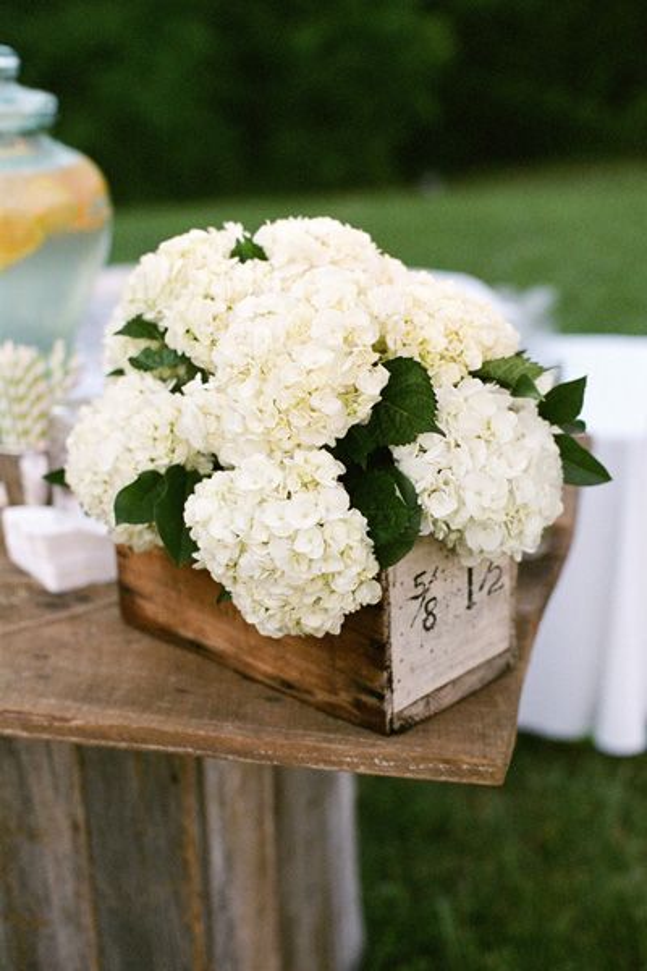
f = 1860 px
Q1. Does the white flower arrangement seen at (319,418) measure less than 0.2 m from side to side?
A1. no

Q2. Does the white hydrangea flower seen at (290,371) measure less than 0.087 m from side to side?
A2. no

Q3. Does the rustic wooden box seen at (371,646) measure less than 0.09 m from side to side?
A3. no

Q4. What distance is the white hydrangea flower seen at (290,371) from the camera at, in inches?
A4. 57.8 in

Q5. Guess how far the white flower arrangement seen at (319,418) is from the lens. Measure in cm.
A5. 147.7 cm

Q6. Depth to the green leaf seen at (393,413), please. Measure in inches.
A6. 59.8 in

